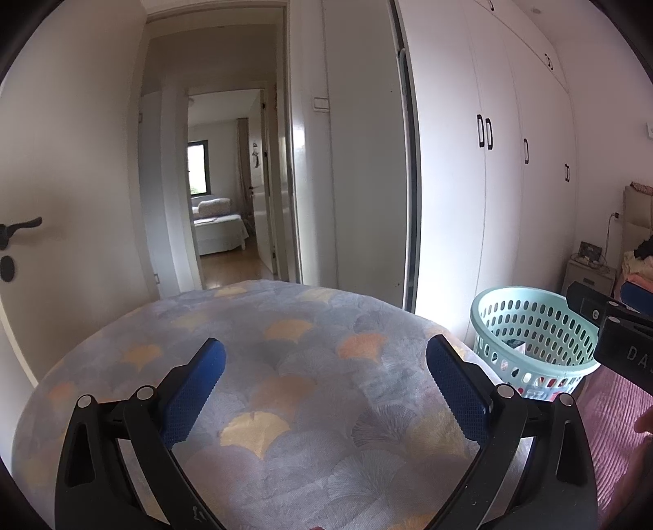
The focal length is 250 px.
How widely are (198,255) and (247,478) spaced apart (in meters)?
2.485

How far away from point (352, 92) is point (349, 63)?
0.468 ft

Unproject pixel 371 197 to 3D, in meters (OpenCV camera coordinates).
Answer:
(0.160, -0.253, 0.853)

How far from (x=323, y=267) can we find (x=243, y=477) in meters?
1.137

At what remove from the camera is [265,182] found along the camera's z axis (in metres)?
2.346

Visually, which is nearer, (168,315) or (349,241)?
(168,315)

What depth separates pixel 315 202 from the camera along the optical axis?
1.138m

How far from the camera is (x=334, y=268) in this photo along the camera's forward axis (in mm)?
1274

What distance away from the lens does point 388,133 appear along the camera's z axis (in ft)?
2.191

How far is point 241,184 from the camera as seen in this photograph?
471.4 cm

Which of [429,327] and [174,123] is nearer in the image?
[429,327]

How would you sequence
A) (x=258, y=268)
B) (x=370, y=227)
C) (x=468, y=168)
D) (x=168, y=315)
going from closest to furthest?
1. (x=168, y=315)
2. (x=468, y=168)
3. (x=370, y=227)
4. (x=258, y=268)

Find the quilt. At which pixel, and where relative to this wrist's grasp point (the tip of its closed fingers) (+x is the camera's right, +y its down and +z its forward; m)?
(285, 407), offset (-0.034, 0.083, 0.058)

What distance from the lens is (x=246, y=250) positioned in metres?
3.645

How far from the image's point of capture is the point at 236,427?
0.165 m

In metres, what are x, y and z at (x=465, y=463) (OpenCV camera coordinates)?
(0.098, 0.137, 0.115)

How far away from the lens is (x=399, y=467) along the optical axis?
12.7 centimetres

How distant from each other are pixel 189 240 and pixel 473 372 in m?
2.388
